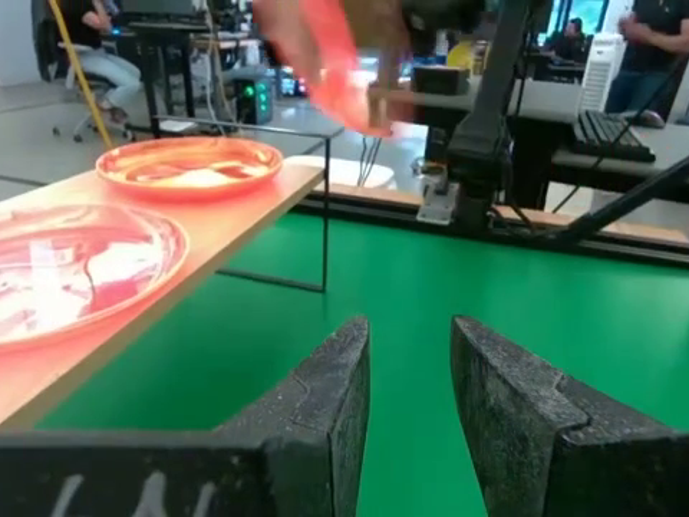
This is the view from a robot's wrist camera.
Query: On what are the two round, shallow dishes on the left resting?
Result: The two round dishes are resting on a wooden board.
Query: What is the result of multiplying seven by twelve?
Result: Eighty-four
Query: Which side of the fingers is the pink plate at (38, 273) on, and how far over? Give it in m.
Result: left: 0.202
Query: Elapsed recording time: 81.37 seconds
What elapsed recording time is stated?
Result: The stated elapsed recording time is 81.37 seconds.
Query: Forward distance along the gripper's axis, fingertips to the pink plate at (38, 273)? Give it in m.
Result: 0.149
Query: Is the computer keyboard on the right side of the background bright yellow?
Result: No, the computer keyboard is black rather than bright yellow.
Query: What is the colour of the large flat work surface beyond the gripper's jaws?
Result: The large flat work surface is green.
